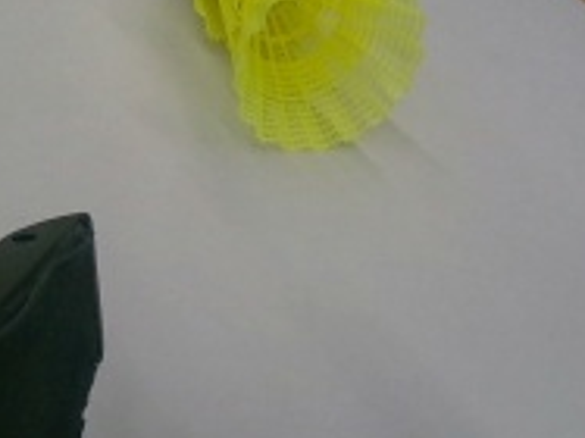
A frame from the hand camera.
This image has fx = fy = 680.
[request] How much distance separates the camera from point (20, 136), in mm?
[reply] 195 mm
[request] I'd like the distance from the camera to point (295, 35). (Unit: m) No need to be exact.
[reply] 0.24 m
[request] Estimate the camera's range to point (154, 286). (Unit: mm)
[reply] 175 mm
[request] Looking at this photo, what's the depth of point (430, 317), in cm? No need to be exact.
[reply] 20 cm
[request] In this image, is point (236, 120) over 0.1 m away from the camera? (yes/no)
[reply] Yes
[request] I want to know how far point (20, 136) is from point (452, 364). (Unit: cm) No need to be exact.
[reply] 14 cm
